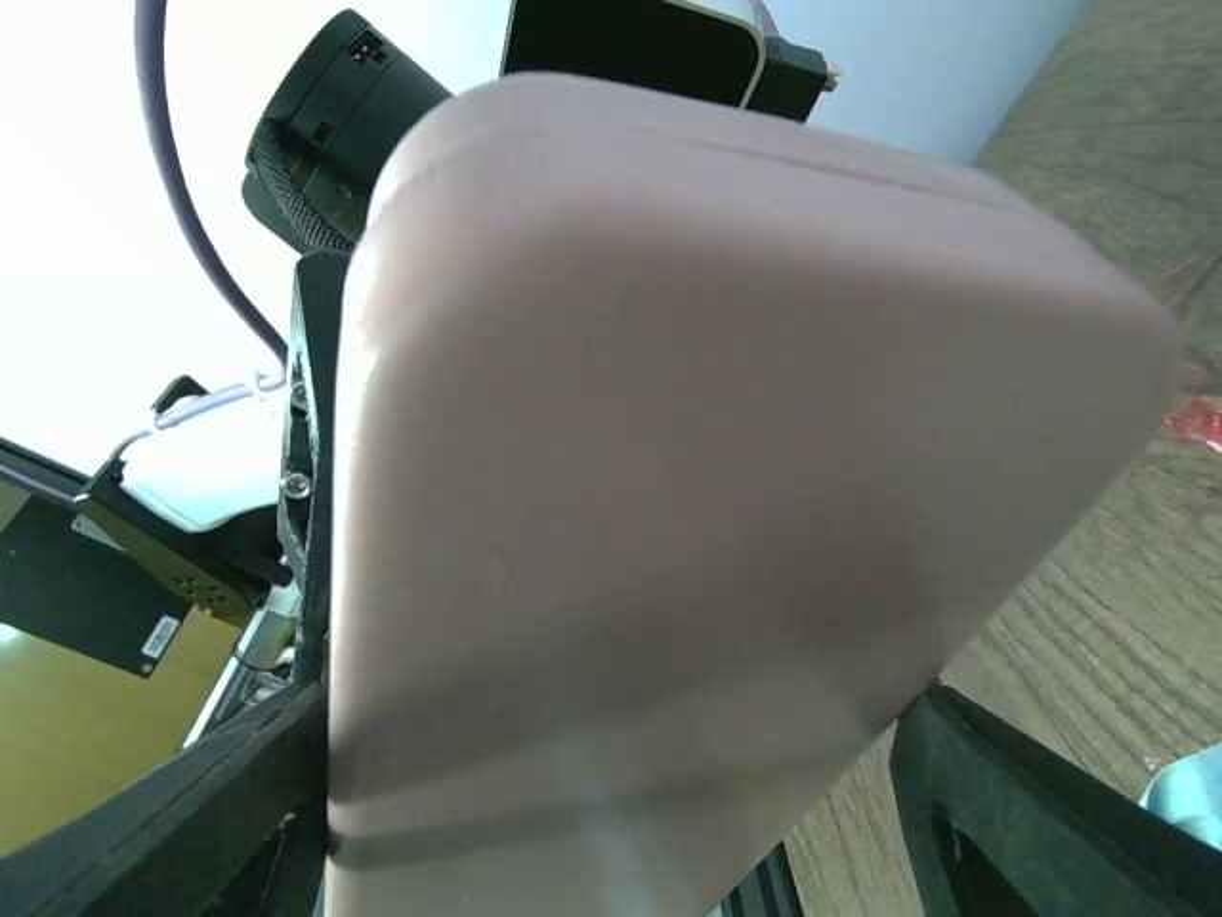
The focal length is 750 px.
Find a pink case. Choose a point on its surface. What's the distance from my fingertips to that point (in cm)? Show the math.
Where the fingertips would meet: pixel (619, 727), depth ≈ 9.5 cm
Pink case: pixel (728, 402), depth ≈ 5.1 cm
Forward = object depth − fingertip depth = 5.1 − 9.5 = -4.4 cm
Right of the fingertips ≈ 0.7 cm
Down from the fingertips ≈ -3.8 cm
Total distance = √(forward² + right² + down²) = √((-4.4)² + 0.7² + (-3.8)²) = 5.9 cm
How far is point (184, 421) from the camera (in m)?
0.39
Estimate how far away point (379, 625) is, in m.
0.06
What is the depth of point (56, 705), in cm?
169.4
